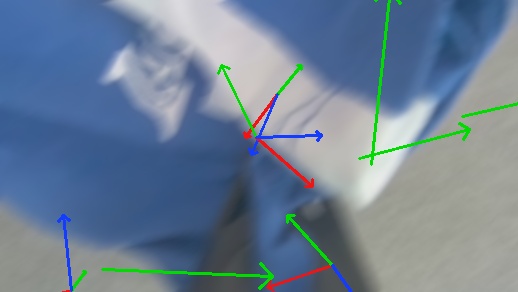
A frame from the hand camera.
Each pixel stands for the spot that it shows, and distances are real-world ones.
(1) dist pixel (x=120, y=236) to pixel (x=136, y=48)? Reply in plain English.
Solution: approx 5.1cm
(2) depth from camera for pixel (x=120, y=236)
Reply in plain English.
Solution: 12.4cm.
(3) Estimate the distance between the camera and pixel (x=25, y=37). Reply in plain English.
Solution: 11.2cm or so.
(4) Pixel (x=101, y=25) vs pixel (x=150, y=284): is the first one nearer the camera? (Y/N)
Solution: Y
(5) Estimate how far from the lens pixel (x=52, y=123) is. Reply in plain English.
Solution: About 12.0cm.
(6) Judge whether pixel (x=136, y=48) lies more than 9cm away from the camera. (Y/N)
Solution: Y
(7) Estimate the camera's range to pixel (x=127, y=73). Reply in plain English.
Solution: It's about 11.7cm away.
